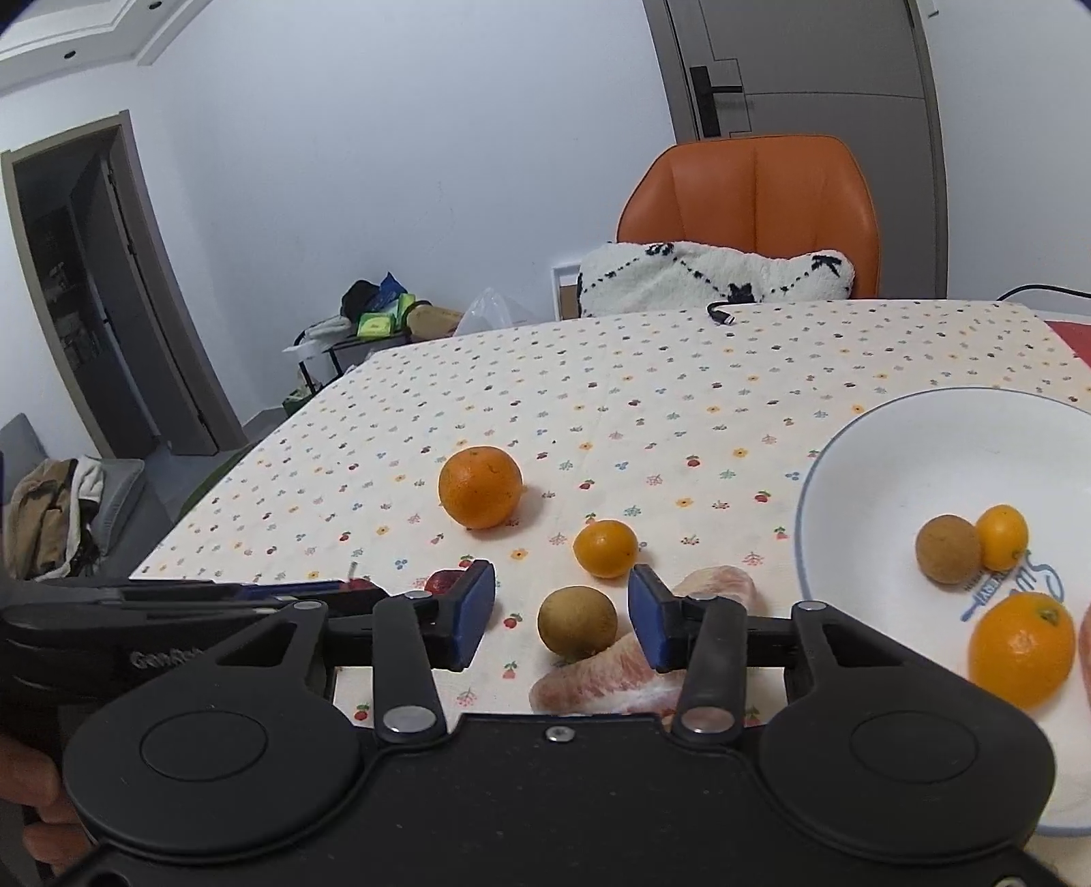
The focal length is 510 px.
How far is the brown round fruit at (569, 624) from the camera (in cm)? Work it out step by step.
Real span: about 2.8 cm
Edge pixels: (539, 633), (616, 611)
Span in pixels = sqrt((616 - 539)^2 + (633 - 611)^2) = 80 px
Depth = focal length * real span / span in pixels = 510 * 2.8 / 80 = 17.9 cm
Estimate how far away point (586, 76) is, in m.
1.277
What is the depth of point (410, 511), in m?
0.280
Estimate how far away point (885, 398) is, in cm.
25.9
